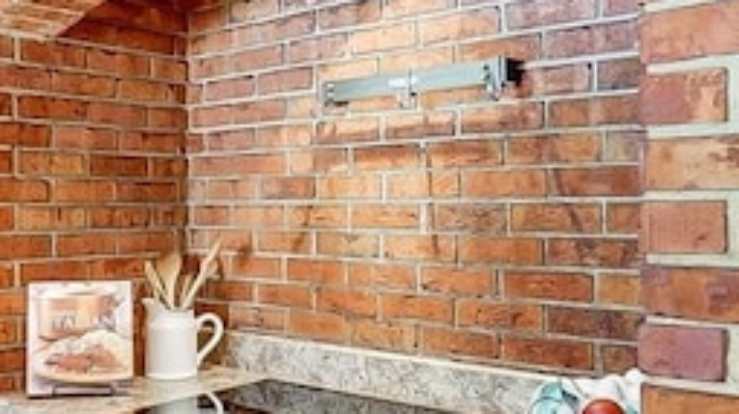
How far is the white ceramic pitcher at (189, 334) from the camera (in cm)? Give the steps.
Endpoints: (157, 300), (157, 381)
Actual span ≈ 23.6 cm
Apparent span = 381 - 300 = 81 px
Focal length ≈ 900 px
Depth = focal length · actual span / apparent span = 900 · 23.6 / 81 = 262.2 cm
